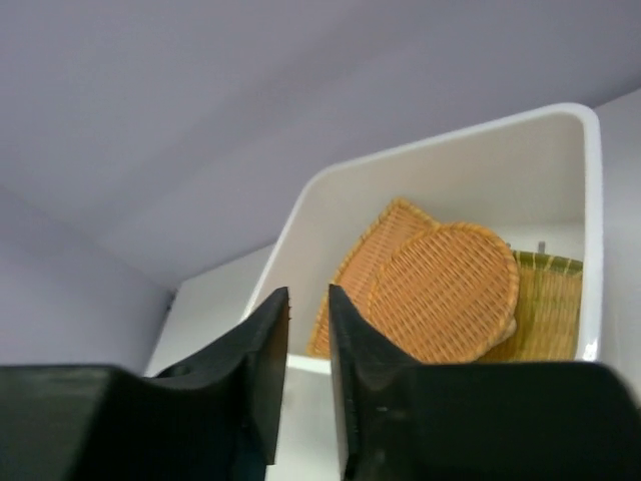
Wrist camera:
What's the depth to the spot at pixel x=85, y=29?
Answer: ~557 millimeters
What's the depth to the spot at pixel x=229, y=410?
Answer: ~71 millimeters
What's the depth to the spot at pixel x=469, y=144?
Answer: ~420 millimeters
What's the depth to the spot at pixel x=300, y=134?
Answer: ~644 millimeters
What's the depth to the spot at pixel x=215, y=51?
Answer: ~559 millimeters
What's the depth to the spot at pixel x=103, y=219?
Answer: ~863 millimeters
